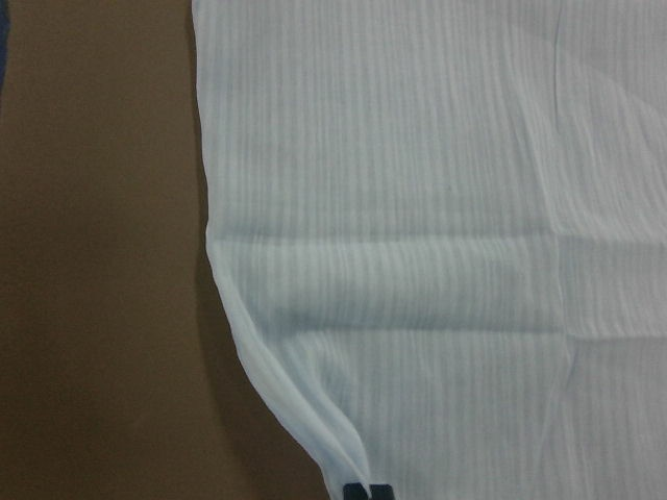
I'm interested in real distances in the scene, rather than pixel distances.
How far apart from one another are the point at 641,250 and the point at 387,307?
0.119 metres

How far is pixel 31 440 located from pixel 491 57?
0.829ft

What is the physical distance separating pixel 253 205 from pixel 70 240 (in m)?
0.073

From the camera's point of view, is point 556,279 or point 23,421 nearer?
point 23,421

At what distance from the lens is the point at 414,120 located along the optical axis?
0.221 m

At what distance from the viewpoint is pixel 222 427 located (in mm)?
180

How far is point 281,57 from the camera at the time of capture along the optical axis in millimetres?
222

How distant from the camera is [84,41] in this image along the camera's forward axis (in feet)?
0.706

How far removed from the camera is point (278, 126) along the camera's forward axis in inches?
8.38

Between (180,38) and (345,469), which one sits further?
(180,38)

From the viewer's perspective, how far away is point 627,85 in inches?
9.39

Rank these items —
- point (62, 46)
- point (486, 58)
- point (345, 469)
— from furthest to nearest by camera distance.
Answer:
1. point (486, 58)
2. point (62, 46)
3. point (345, 469)

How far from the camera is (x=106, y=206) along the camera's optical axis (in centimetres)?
19.7

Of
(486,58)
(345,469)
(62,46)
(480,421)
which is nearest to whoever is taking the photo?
(345,469)

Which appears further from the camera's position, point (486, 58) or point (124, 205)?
point (486, 58)

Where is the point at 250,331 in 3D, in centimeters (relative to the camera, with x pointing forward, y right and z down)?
(18.8, -3.2, 3.1)

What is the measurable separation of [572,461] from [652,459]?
35 mm

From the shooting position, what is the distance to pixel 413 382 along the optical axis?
0.191 metres

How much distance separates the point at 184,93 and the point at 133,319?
0.329ft

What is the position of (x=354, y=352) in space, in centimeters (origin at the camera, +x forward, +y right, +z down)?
(19.1, 0.8, 3.9)

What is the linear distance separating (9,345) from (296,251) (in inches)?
4.43

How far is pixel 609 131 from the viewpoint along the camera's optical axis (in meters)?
0.231

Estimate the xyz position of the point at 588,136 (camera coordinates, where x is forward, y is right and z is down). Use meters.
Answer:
(0.229, 0.120, -0.055)
